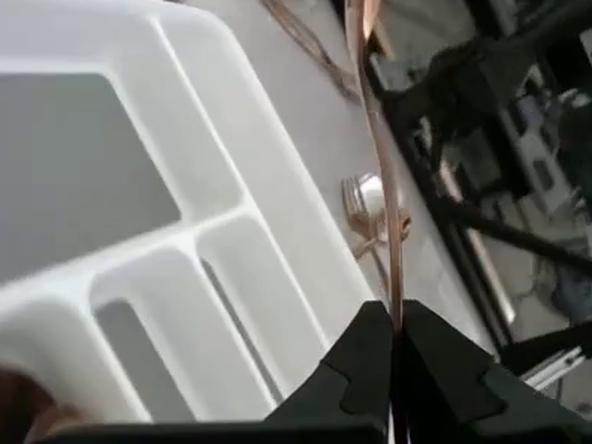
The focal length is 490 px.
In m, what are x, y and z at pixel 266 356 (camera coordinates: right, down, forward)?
(-0.017, 0.083, 0.298)

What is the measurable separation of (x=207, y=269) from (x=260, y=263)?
0.033 meters

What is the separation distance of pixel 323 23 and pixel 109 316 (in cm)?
46.9

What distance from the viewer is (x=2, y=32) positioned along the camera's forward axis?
0.243 m

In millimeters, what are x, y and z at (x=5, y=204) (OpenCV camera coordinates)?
(-124, -7, 221)

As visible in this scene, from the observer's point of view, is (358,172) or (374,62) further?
(374,62)

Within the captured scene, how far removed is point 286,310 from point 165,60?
159 mm

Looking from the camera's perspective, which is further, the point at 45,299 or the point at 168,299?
the point at 168,299

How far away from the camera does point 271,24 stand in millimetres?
486

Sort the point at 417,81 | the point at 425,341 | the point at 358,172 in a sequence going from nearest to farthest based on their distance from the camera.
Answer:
the point at 425,341 → the point at 358,172 → the point at 417,81

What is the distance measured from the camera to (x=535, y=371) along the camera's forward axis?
1.832 ft

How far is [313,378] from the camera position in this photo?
0.069 m

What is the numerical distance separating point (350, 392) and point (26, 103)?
0.242 m

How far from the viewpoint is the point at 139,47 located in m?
0.289

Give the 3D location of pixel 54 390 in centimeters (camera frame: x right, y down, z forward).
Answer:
(-8.5, 6.0, 17.8)

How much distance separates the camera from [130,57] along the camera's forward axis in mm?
293

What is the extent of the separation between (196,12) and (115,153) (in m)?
0.108

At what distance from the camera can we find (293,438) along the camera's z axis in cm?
3.4

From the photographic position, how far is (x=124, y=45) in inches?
11.37

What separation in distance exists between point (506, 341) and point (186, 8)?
564 millimetres

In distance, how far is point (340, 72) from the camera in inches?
22.64

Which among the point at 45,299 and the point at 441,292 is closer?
the point at 45,299

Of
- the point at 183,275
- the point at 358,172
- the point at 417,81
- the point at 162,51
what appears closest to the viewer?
the point at 183,275
